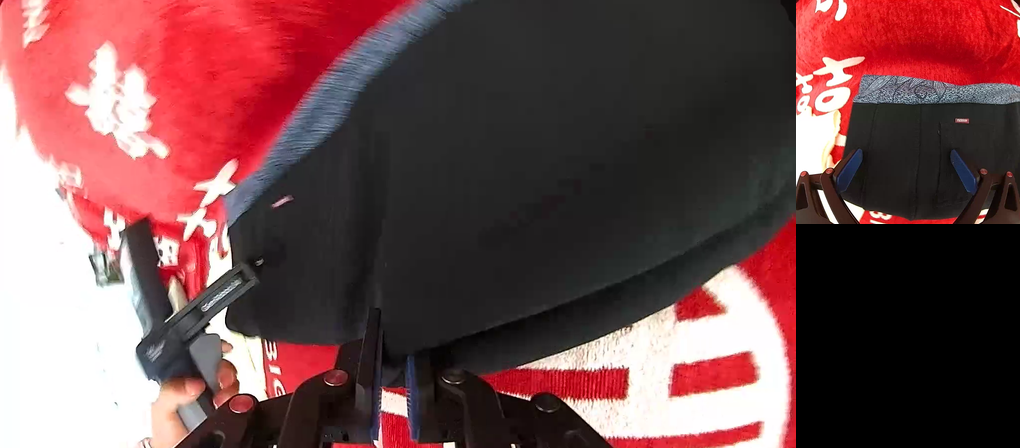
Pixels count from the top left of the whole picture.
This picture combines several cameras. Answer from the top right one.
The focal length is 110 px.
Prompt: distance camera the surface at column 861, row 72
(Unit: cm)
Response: 21.0 cm.

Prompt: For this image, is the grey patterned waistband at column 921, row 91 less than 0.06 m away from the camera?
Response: No.

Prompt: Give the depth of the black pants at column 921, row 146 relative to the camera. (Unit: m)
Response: 0.114 m.

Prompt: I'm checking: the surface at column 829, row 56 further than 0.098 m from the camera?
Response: Yes.

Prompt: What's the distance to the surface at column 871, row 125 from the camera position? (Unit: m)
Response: 0.127 m.

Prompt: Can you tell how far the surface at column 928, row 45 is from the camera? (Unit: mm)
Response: 160 mm.

